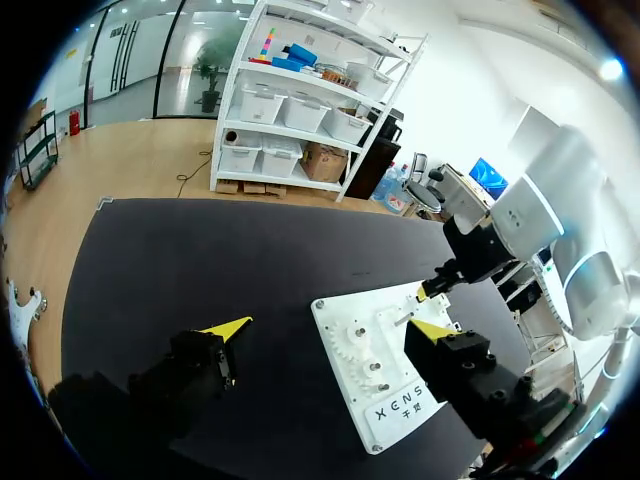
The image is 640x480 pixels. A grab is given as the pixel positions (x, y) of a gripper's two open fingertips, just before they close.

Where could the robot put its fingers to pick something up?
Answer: [[369, 375], [379, 354]]

